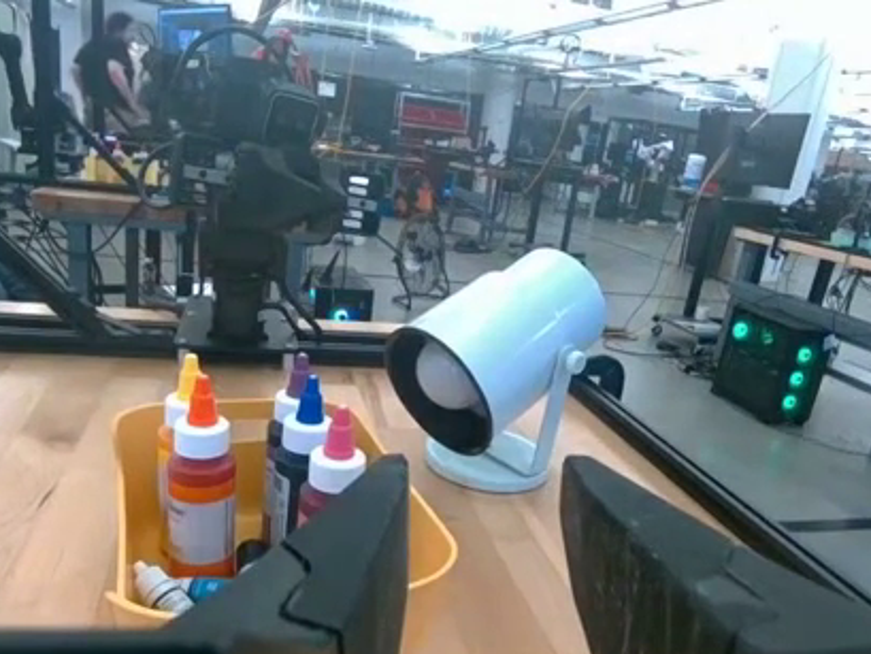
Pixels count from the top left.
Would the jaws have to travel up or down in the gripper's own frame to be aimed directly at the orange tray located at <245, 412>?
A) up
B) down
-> B
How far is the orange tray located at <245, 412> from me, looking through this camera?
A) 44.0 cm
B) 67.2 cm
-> A
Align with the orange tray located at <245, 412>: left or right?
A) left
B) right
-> A
